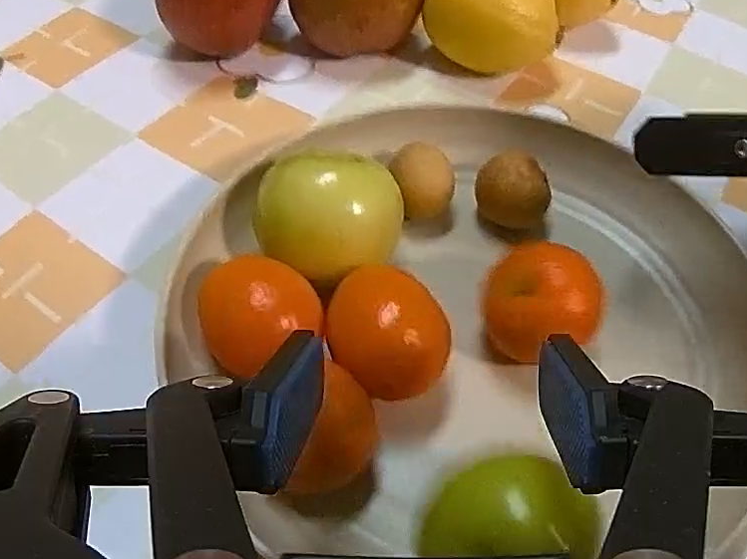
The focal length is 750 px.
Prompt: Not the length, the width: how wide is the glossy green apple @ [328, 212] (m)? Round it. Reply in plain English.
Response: Probably around 0.05 metres.

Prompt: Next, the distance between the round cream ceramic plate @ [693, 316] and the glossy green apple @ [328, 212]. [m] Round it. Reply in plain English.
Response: 0.13 metres

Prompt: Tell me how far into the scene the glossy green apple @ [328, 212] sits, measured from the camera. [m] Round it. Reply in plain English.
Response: Somewhere near 0.23 metres.

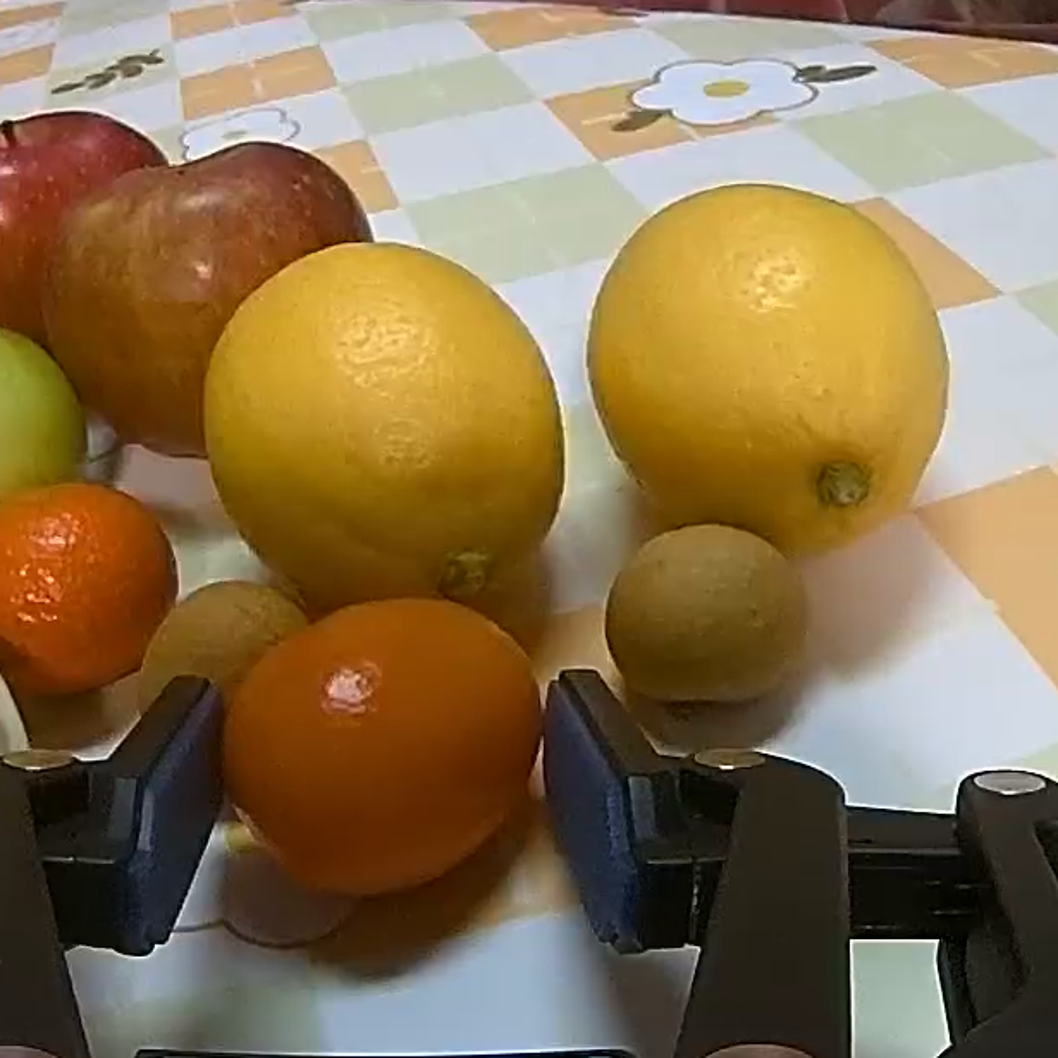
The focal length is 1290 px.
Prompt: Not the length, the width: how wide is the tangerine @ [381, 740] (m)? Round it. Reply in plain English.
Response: Probably around 0.04 metres.

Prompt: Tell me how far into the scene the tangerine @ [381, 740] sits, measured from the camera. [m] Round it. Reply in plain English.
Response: Somewhere near 0.15 metres.

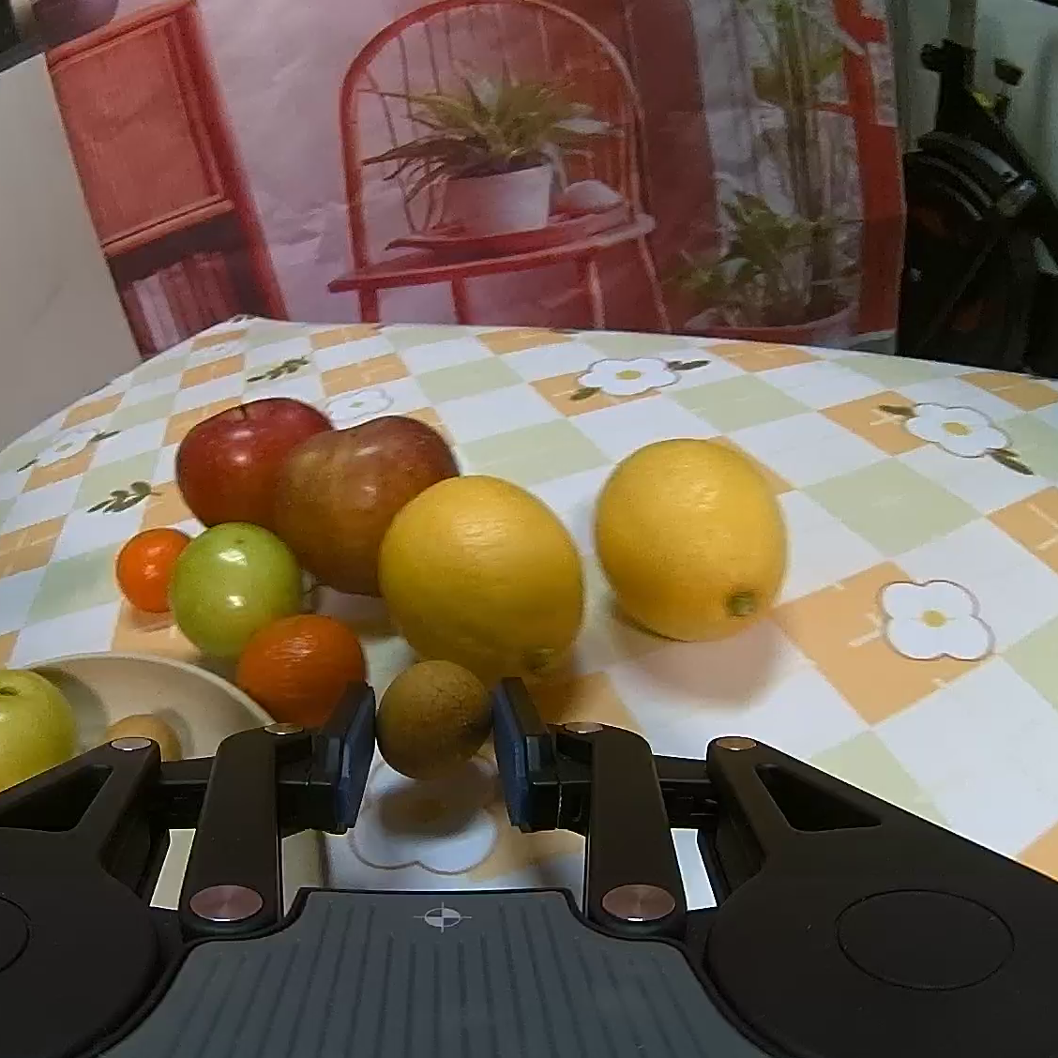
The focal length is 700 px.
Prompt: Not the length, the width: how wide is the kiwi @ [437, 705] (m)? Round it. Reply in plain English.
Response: Probably around 0.02 metres.

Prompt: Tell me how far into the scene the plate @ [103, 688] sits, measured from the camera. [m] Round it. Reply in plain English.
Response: Somewhere near 0.21 metres.

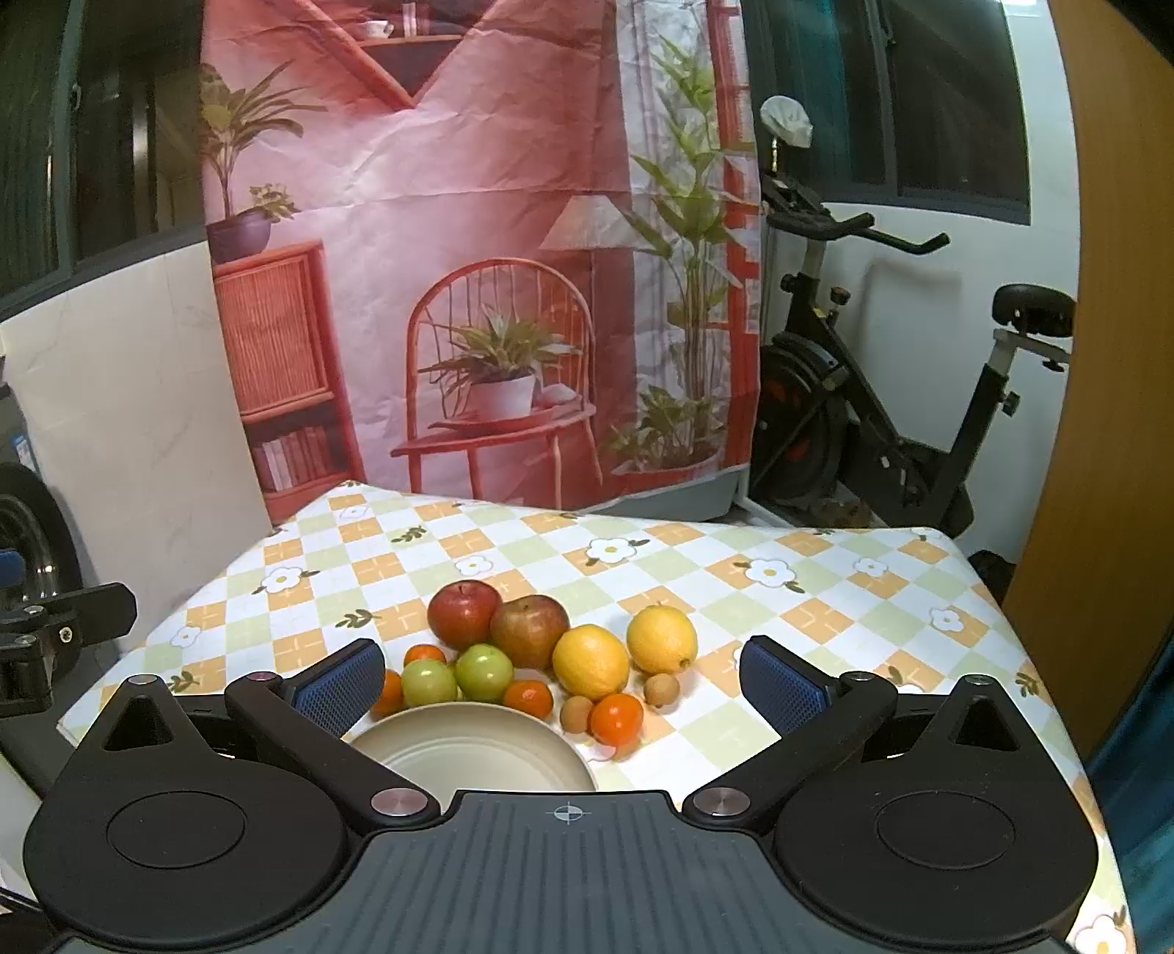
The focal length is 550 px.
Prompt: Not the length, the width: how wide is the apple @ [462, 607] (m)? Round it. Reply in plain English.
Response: Probably around 0.06 metres.

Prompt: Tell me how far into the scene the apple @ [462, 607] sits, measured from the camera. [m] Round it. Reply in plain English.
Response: Somewhere near 0.46 metres.

